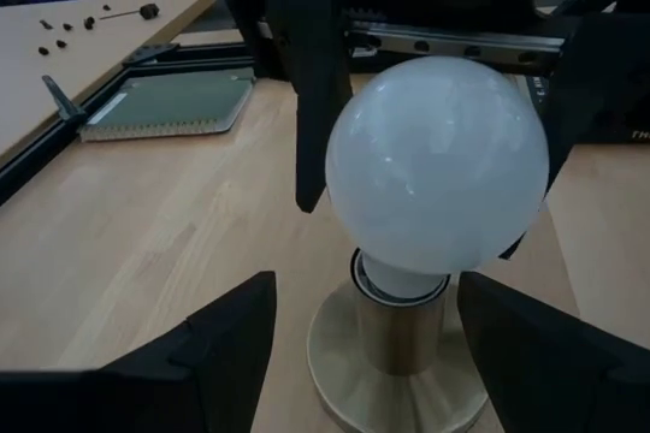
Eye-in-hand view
Q: Guess how far the lightbulb at (438, 161) is from the lens. (Unit: centimetres) Just the number.
A: 9.6
Q: what's the side-to-side gap from the fingers to the lightbulb at (438, 161)
(Unit: centimetres)
A: right 1.7
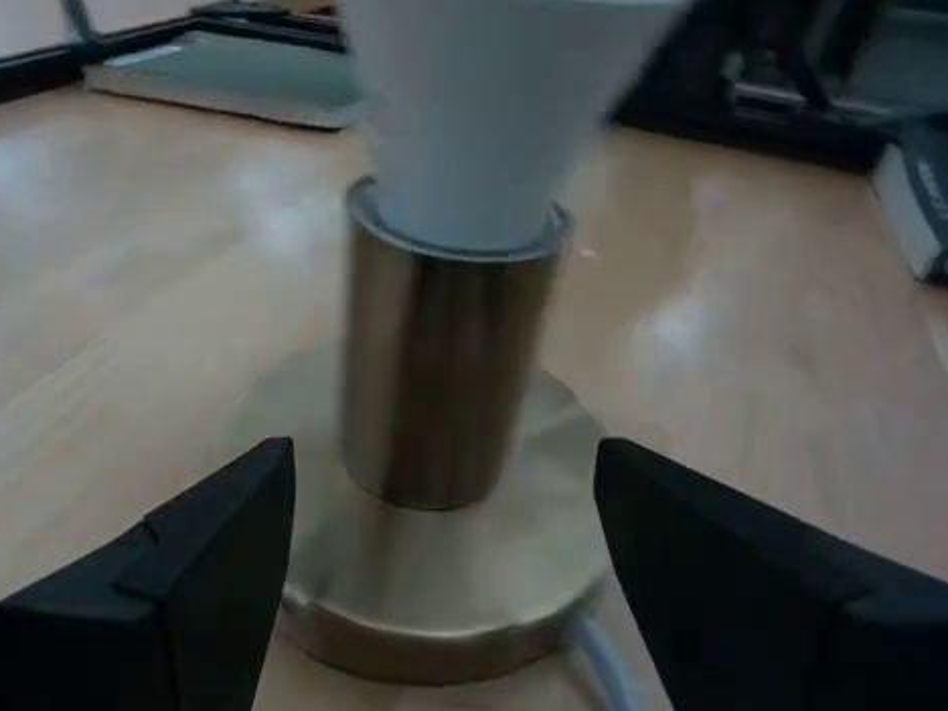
Q: Guess how far the metallic socket at (444, 304) is from the lens. (Unit: centimetres) Just the number.
A: 11.9
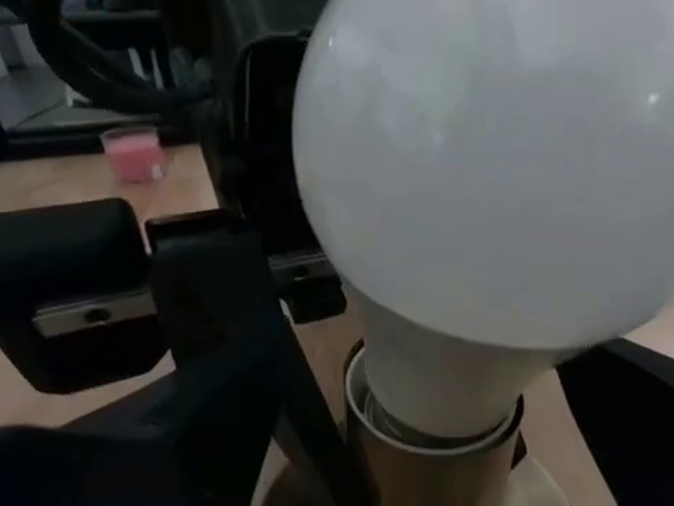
Q: Guess how far the bulb at (534, 135) is from the lens. (Unit: centimetres) Just the number.
A: 5.1
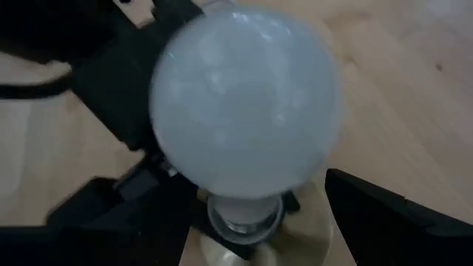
Q: Guess how far the white frosted lightbulb at (244, 103) is from the lens. (Unit: centimetres) Just the number.
A: 6.6
